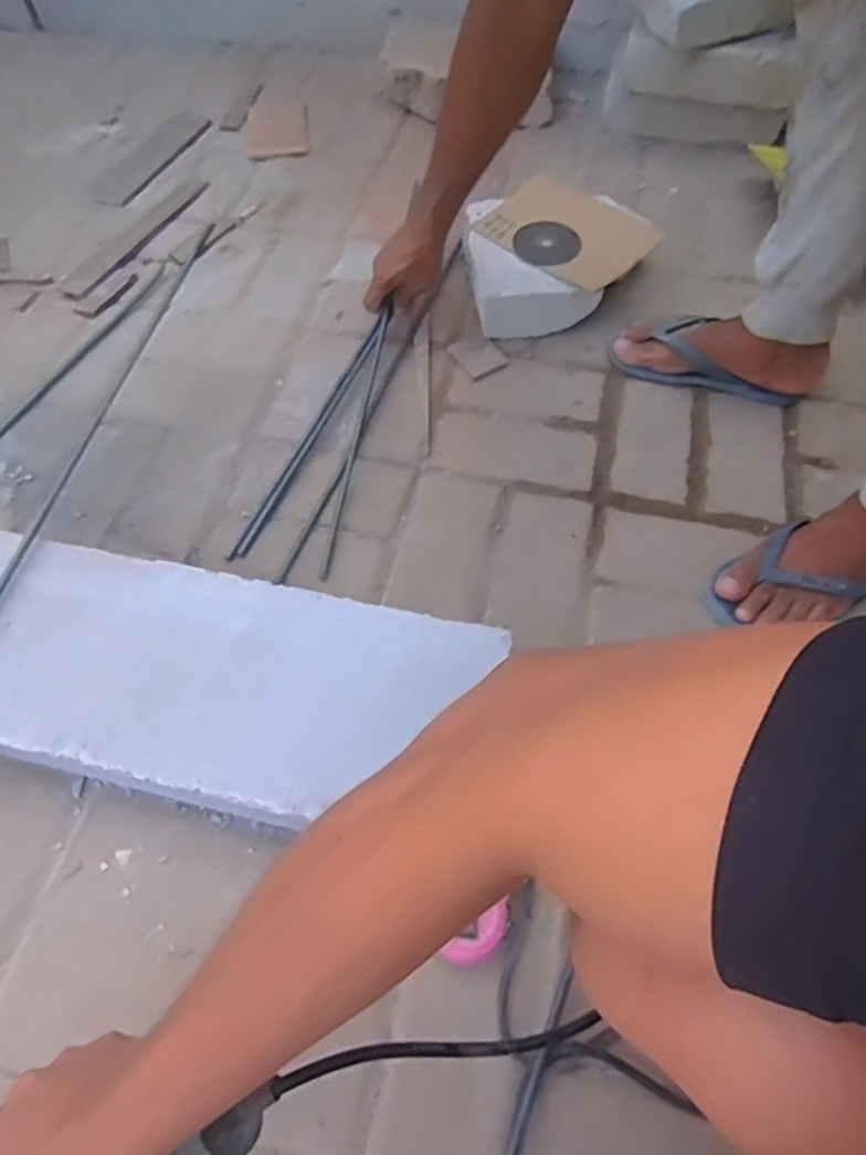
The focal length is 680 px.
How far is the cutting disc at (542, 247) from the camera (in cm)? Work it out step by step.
Edges: (512, 244), (581, 244)
Actual span ≈ 9.1 cm
Apparent span = 581 - 512 = 69 px
Distance = focal length × actual span / apparent span = 680 × 9.1 / 69 = 89.7 cm
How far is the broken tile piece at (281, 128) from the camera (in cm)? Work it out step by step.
Edges: (244, 132), (308, 132)
Actual span ≈ 10.9 cm
Apparent span = 308 - 244 = 64 px
Distance = focal length × actual span / apparent span = 680 × 10.9 / 64 = 115.8 cm
